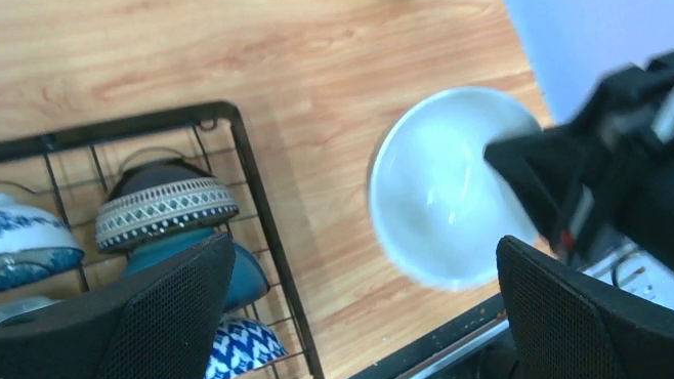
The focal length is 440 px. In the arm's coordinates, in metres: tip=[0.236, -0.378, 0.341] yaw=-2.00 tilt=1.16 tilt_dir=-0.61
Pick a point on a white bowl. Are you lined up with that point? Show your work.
White bowl: at (446, 209)
Spot straight below the gripper: (257, 275)
Gap right in the image ≈ 0.090 m
Gap up in the image ≈ 0.038 m
Image right, in the arm's axes = (cos(yaw), sin(yaw)) = (cos(-2.00), sin(-2.00)) = (-0.416, -0.909)
Image up, in the arm's axes = (-sin(yaw), cos(yaw)) = (0.909, -0.416)
Move = gap right × image right + gap up × image up = 0.090 × (-0.416, -0.909) + 0.038 × (0.909, -0.416) = (-0.003, -0.098) m
New position = tip + move = (0.236, -0.378) + (-0.003, -0.098) = (0.233, -0.476) m
Length of the move = √((-0.003)² + (-0.098)²) = 0.098 m
Lined up (within 0.02 m)? 0.098 ≥ 0.02, so no
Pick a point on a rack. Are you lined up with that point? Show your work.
Rack: at (81, 154)
Spot straight below the gripper: (257, 275)
Gap right in the image ≈ -0.153 m
Gap up in the image ≈ 0.104 m
Image right, in the arm's axes = (cos(yaw), sin(yaw)) = (cos(-2.00), sin(-2.00)) = (-0.416, -0.909)
Image up, in the arm's axes = (-sin(yaw), cos(yaw)) = (0.909, -0.416)
Move = gap right × image right + gap up × image up = -0.153 × (-0.416, -0.909) + 0.104 × (0.909, -0.416) = (0.158, 0.096) m
New position = tip + move = (0.236, -0.378) + (0.158, 0.096) = (0.394, -0.282) m
Length of the move = √(0.158² + 0.096²) = 0.185 m
Lined up (within 0.02 m)? 0.185 ≥ 0.02, so no
